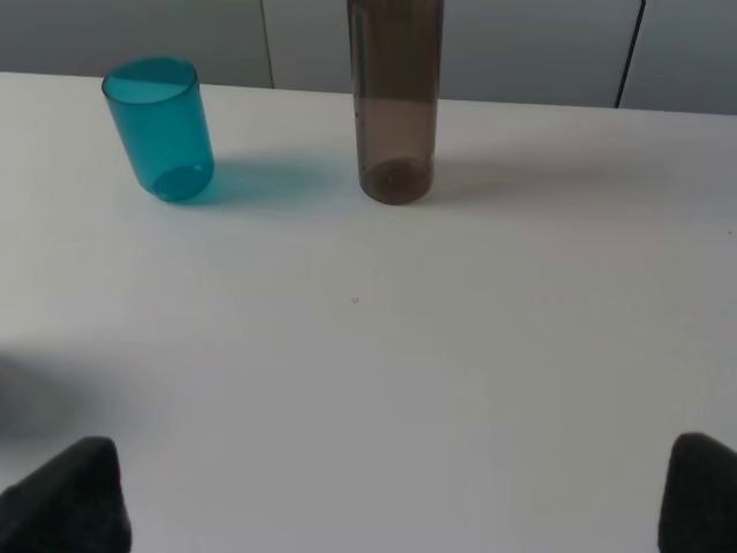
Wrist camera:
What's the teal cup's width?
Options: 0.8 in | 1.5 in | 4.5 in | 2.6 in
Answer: 2.6 in
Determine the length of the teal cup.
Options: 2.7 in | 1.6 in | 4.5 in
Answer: 4.5 in
